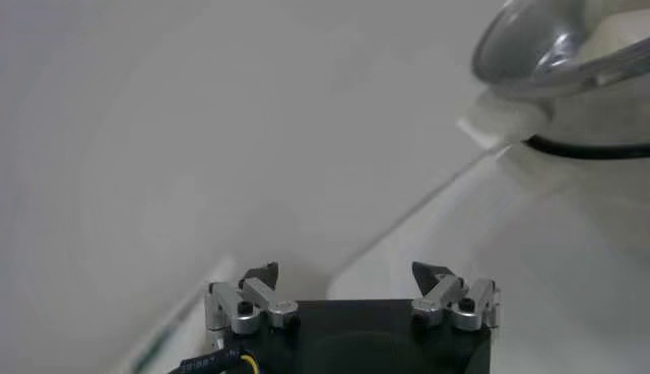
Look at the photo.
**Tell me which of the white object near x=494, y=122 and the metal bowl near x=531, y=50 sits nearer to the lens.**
Going with the white object.

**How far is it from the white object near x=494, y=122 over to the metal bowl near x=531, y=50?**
Close to 13.7 centimeters.

